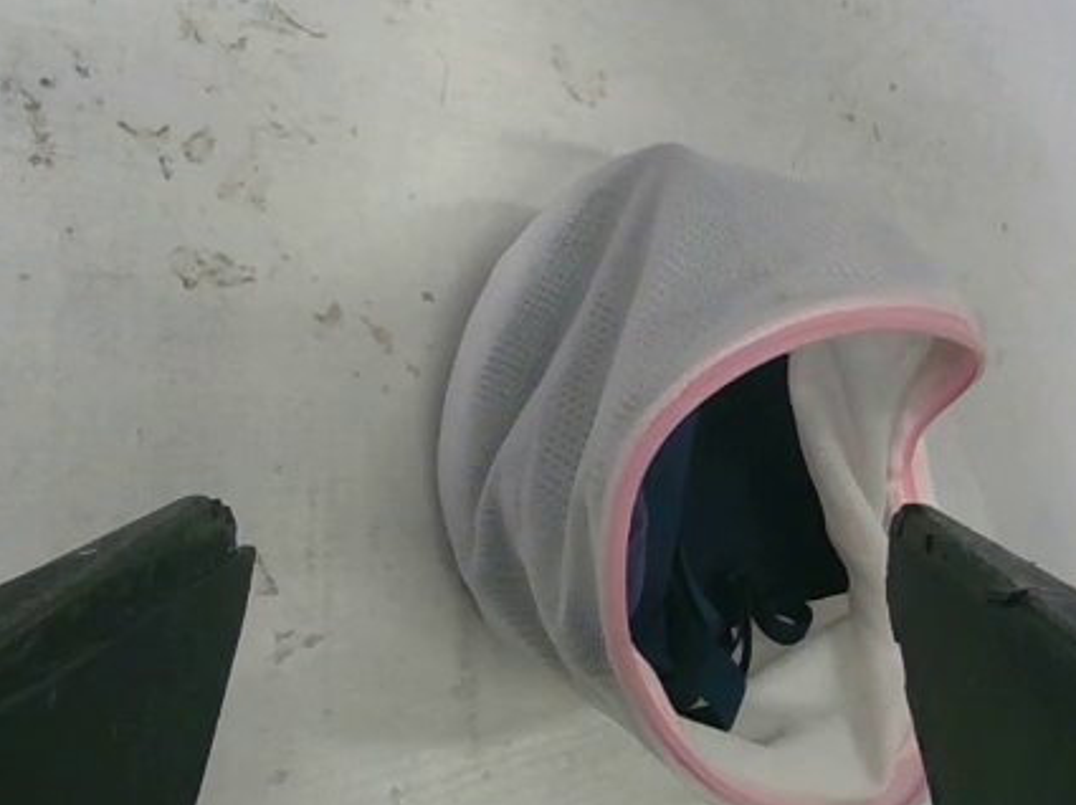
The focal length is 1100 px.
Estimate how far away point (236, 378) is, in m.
0.283
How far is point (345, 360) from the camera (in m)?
0.304
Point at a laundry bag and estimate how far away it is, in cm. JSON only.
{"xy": [717, 358], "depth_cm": 21.0}
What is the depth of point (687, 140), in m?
0.407
